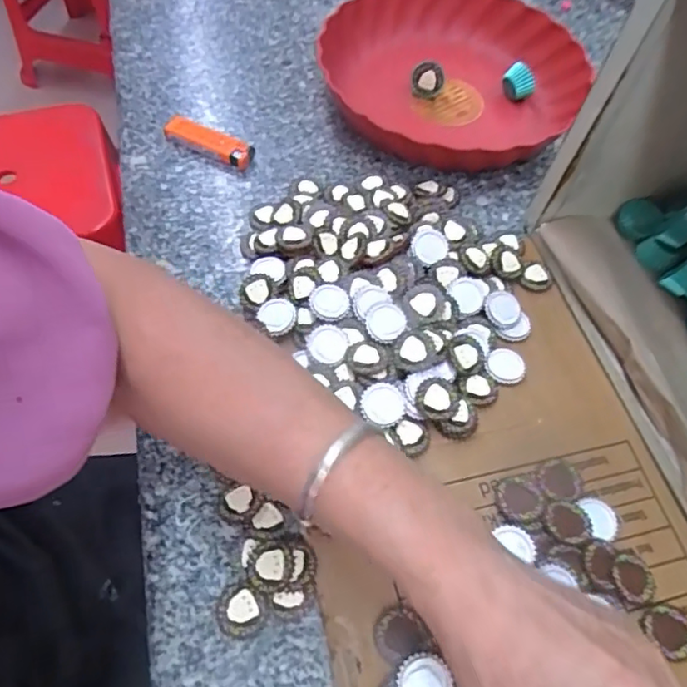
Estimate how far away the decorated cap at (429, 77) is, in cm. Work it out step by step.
Opposite edges: (428, 61), (428, 99)
True size ≈ 3.6 cm
Apparent size = 99 - 61 = 38 px
Focal length ≈ 580 px
Distance = focal length · true size / apparent size = 580 · 3.6 / 38 = 54.9 cm
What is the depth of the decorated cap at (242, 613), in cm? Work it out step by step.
Opposite edges: (242, 583), (242, 637)
True size ≈ 3.0 cm
Apparent size = 637 - 583 = 54 px
Distance = focal length · true size / apparent size = 580 · 3.0 / 54 = 32.2 cm
